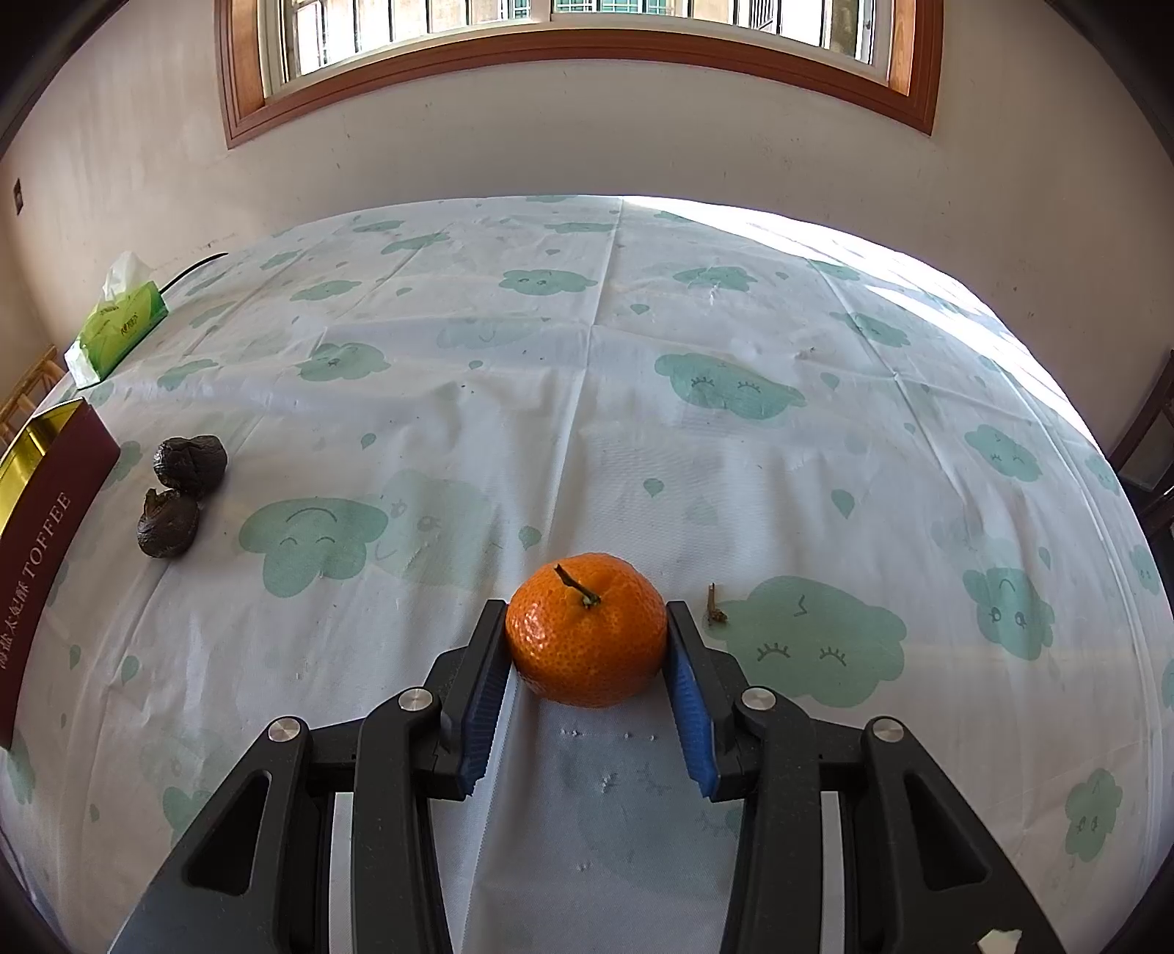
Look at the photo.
Is the width of the mandarin above 8 cm? (yes/no)

No

From this vantage point, how far off is the mandarin (cm)? Digits only.

9.5

